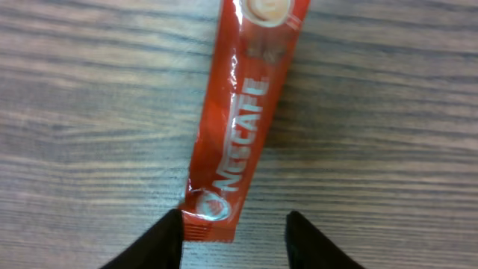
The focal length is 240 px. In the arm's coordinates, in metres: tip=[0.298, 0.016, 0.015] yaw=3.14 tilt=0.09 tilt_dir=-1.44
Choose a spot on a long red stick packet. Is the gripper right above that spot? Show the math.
Long red stick packet: pixel (261, 22)
Going straight down, the gripper lands at: (236, 221)
Error right in the picture ≈ 0.008 m
Error up in the picture ≈ 0.072 m
Picture right, in the arm's axes = (cos(yaw), sin(yaw)) = (cos(3.14), sin(3.14)) = (-1.000, 0.002)
Picture up, in the arm's axes = (-sin(yaw), cos(yaw)) = (-0.002, -1.000)
Move = error right * picture right + error up * picture up = 0.008 * (-1.000, 0.002) + 0.072 * (-0.002, -1.000) = (-0.008, -0.072) m
Goal = tip + move = (0.298, 0.016) + (-0.008, -0.072) = (0.290, -0.056) m
Length of the move = sqrt((-0.008)^2 + (-0.072)^2) = 0.072 m
Lined up (within 0.02 m)? 0.072 >= 0.02, so no
